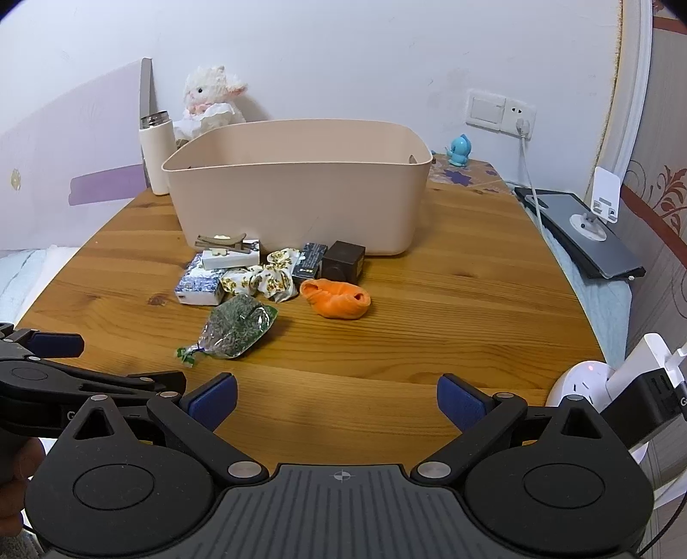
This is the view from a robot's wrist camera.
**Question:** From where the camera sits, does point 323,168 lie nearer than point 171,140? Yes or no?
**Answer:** Yes

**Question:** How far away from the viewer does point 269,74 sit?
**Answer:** Close to 58.9cm.

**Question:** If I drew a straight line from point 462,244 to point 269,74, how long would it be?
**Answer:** Straight line: 58.6cm.

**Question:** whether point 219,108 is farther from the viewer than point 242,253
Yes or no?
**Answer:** Yes

